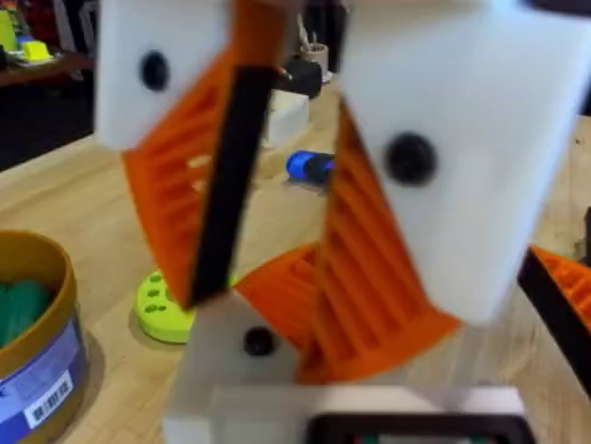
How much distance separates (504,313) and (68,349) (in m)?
0.343

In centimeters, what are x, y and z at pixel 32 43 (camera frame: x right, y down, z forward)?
(-80.4, -54.6, 142.1)

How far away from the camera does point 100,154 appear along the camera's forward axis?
2.146ft

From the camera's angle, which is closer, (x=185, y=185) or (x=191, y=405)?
(x=191, y=405)

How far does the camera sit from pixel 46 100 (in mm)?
3236

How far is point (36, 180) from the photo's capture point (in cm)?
58.8

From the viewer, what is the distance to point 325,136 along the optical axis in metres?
0.723

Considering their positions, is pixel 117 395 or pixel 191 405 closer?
pixel 191 405

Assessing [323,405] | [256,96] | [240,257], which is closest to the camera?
[323,405]

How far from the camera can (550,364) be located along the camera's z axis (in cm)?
34.6

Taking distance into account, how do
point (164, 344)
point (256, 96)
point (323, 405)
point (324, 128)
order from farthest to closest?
point (324, 128) > point (164, 344) > point (256, 96) > point (323, 405)

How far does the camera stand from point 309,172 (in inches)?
22.57

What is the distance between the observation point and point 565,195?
57.2 centimetres

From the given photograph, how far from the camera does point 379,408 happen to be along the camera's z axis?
0.319 ft

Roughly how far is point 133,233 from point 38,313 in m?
0.207

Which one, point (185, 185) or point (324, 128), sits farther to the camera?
point (324, 128)

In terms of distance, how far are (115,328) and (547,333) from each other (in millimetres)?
364

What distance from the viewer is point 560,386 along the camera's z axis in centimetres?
32.9

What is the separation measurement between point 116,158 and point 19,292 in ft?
1.251

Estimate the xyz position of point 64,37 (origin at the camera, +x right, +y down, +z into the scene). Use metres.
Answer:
(-1.578, -1.261, 3.166)

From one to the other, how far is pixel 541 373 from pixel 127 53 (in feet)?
1.179

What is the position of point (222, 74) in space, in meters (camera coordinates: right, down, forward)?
(-0.019, -0.037, 0.116)

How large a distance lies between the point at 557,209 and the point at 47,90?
3.719m
